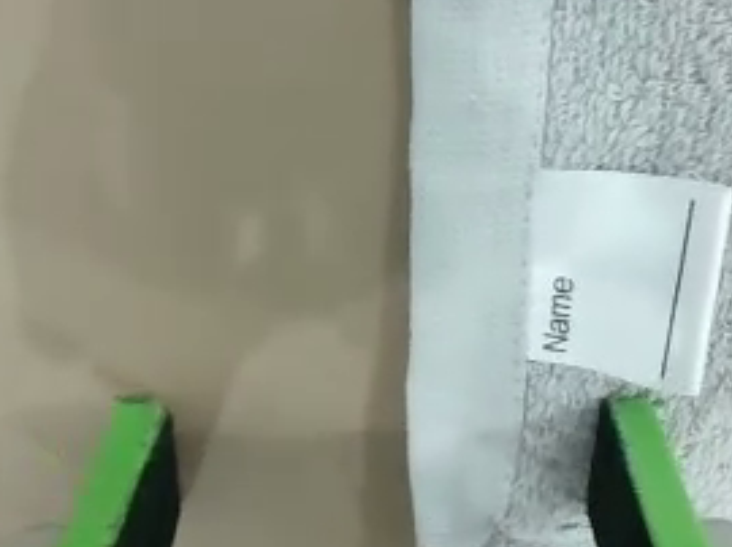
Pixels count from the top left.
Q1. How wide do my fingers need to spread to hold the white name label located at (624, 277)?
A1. 2.7 cm

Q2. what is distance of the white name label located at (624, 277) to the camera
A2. 13.6 cm

